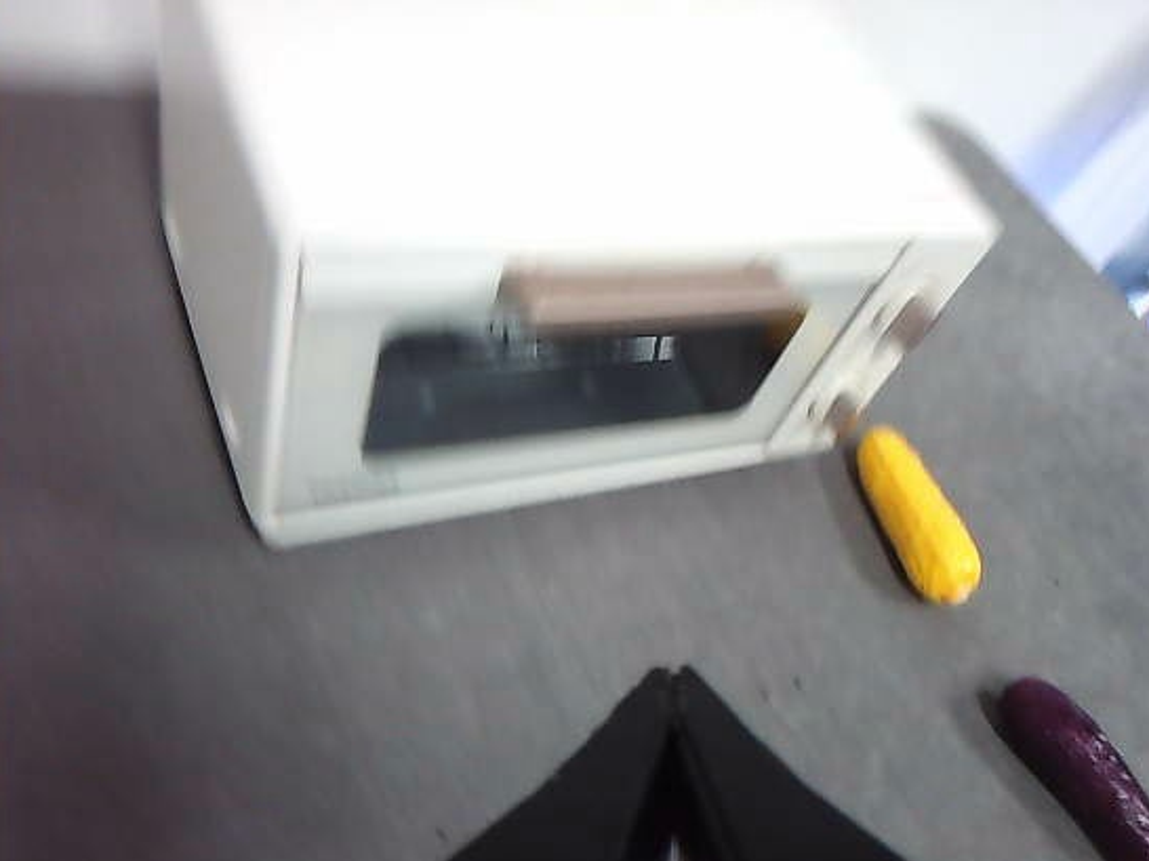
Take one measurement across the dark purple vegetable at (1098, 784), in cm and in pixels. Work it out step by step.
Real size ≈ 4.2 cm
Edge pixels: (1067, 811), (1125, 763)
Size in the image = sqrt((1125 - 1067)^2 + (811 - 763)^2) = 75 px
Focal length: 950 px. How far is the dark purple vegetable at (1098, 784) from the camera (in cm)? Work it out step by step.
Depth = focal length * real size / size in the image = 950 * 4.2 / 75 = 53.2 cm
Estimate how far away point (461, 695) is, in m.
0.463
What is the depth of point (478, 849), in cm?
8.5
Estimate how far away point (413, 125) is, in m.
0.374
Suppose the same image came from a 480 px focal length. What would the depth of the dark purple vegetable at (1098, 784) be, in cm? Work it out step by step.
Depth = focal length * real size / size in the image = 480 * 4.2 / 75 = 26.9 cm
